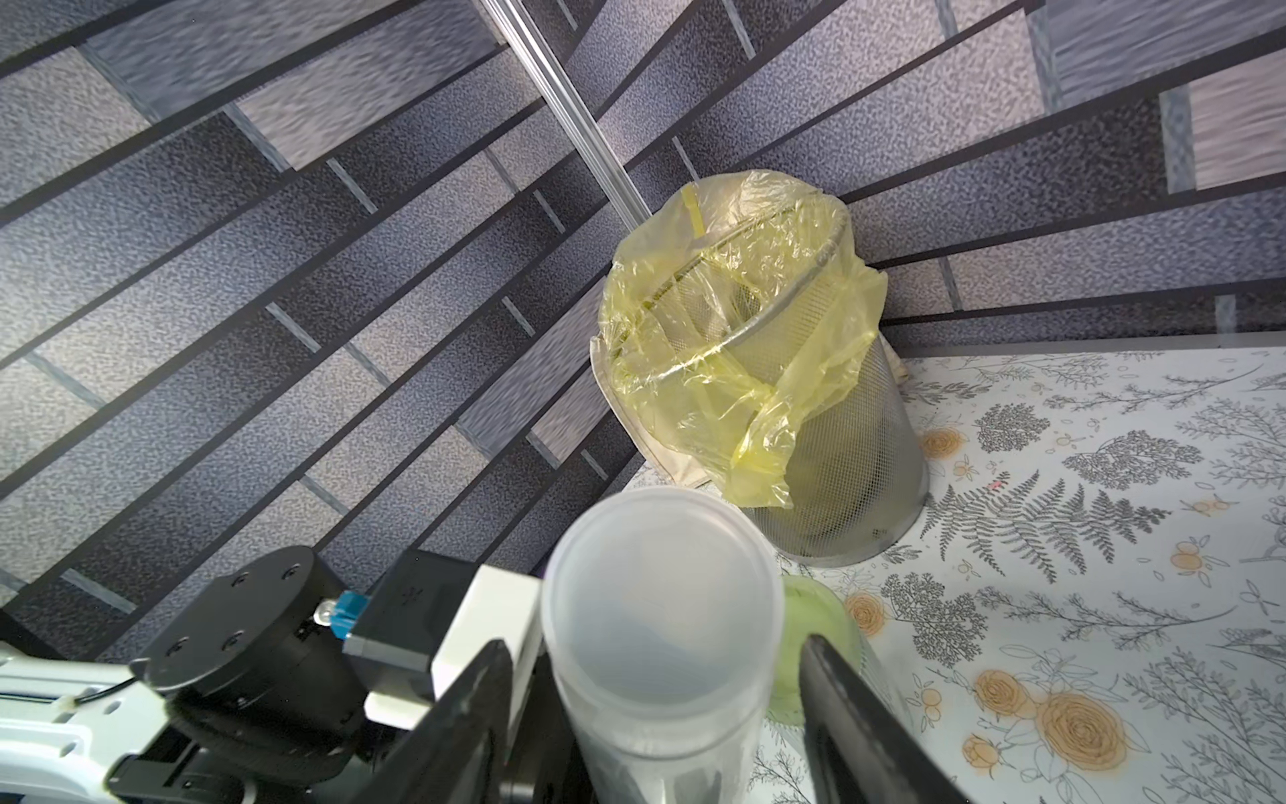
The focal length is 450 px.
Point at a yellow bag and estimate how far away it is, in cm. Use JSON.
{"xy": [743, 299], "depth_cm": 50.3}
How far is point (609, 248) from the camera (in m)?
0.802
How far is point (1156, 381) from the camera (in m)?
0.390
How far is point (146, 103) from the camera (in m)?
0.482
